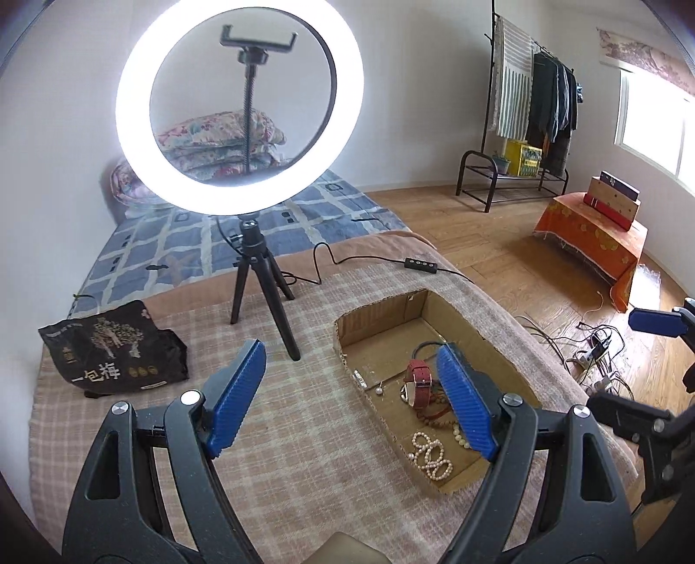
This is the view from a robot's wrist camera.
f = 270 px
Which is nearer to us in this shot, the small pearl earring located at (379, 391) or point (216, 96)? Answer in a sentence.
I'd say the small pearl earring located at (379, 391).
Range to point (279, 85)? Tell me briefly.
Maybe 1194 mm.
For this image, determine the depth of point (334, 291). Tell me briefly.
Around 487 mm.
What distance is point (508, 135) from the camera at? Tell me briefly.
Roughly 1500 mm from the viewpoint.
From the camera's point of view, which is nearer: point (252, 57) or point (223, 395)? Answer in a sentence.
The closer one is point (223, 395).
What's the camera depth reading for point (172, 342)? Answer in a sentence.
Its depth is about 311 mm.
